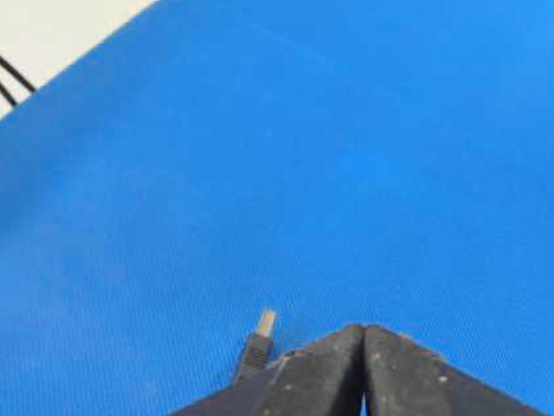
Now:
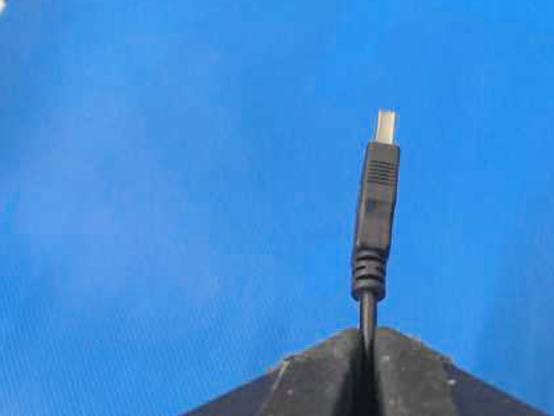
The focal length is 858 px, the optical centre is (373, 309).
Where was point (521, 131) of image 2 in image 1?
[472, 312]
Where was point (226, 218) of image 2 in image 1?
[196, 322]
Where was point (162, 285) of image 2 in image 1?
[123, 366]
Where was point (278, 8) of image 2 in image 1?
[282, 163]
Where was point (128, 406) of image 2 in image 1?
out of view
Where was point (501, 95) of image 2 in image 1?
[460, 279]
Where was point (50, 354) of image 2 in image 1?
out of view
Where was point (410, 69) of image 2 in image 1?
[386, 239]
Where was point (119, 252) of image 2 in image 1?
[89, 328]
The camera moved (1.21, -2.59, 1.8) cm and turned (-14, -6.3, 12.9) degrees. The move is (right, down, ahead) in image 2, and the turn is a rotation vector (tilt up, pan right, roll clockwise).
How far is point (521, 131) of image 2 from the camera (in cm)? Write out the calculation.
Match in image 1: (472, 312)
Lens distortion: small
Corrected for the turn = (472, 312) rotated by (14, 6.3, -12.9) degrees = (547, 63)
Disparity in y = 63 − 131 = -68 px
Pixels from centre = 63 − 309 = -246 px
Depth = (focal length × move down − pixels from centre × move ahead) / disparity = (858 × (-2.59) − (-246) × 1.8) / (-68) = (-2222.22 − (-442.8)) / (-68) = -1779.42 / (-68) = 26.2 cm
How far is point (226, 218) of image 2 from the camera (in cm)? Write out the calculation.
Match in image 1: (196, 322)
Lens distortion: small
Corrected for the turn = (196, 322) rotated by (14, 6.3, -12.9) degrees = (273, 141)
Disparity in y = 141 − 218 = -77 px
Pixels from centre = 141 − 309 = -168 px
Depth = (focal length × move down − pixels from centre × move ahead) / disparity = (858 × (-2.59) − (-168) × 1.8) / (-77) = (-2222.22 − (-302.4)) / (-77) = -1919.82 / (-77) = 24.9 cm
